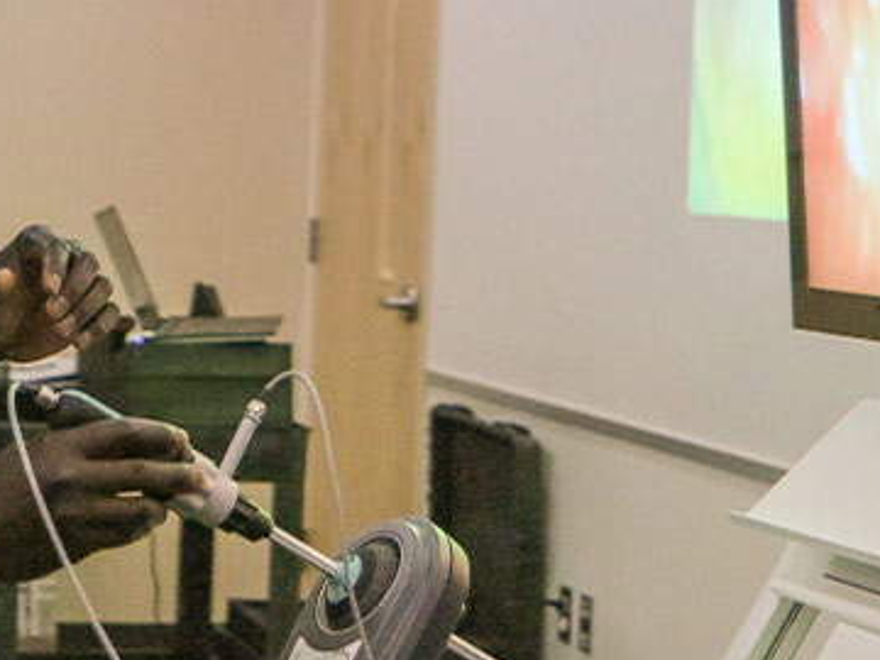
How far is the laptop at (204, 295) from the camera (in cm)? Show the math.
Edges: (92, 215), (273, 337)
Physical span ~ 44.9 cm
Span in the image = sqrt((273 - 92)**2 + (337 - 215)**2) = 218 px
Focal length ~ 2170 px
Distance = focal length * physical span / span in the image = 2170 * 44.9 / 218 = 446.9 cm
